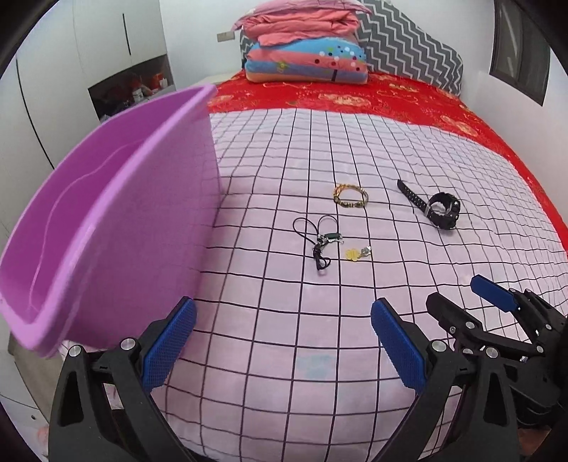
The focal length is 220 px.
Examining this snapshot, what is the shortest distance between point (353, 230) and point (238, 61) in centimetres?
206.0

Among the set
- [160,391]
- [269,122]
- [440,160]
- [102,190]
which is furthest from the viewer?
[269,122]

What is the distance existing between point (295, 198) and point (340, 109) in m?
0.497

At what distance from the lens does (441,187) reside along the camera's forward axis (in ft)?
1.220

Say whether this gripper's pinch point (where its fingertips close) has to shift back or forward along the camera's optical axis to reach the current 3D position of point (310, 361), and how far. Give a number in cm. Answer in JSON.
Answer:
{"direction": "forward", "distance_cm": 7.6}

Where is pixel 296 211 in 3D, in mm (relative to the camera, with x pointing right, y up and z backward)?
(18, 40, -334)

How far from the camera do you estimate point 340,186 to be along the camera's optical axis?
36.4cm

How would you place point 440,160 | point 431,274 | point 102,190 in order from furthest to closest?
point 440,160
point 102,190
point 431,274

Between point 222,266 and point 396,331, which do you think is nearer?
point 396,331

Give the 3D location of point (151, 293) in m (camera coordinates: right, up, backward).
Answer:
(-0.112, -0.047, -0.156)

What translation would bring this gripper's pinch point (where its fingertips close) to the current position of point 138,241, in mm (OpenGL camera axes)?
(-107, 32, -4)

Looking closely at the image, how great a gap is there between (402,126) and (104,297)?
2.574 feet

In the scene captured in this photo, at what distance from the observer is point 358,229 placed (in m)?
0.312

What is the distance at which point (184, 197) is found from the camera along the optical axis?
21.3 cm

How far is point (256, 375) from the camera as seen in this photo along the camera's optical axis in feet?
0.645

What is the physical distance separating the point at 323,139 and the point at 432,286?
1.320 feet

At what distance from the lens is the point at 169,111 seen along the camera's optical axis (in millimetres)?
270

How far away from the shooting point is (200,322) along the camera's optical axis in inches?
9.10

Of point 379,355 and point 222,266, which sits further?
point 222,266

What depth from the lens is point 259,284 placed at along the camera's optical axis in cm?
26.2

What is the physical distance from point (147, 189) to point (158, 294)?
9.2cm

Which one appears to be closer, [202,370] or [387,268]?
[202,370]

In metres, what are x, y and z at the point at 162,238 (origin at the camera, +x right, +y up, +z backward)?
(-0.108, -0.001, -0.172)

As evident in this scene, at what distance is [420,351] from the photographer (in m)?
0.063

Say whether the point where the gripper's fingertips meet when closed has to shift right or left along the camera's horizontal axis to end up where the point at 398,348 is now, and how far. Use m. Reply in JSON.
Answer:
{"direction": "right", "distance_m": 0.049}

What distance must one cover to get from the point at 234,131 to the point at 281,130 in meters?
0.131

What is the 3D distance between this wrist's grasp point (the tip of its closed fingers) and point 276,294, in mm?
128
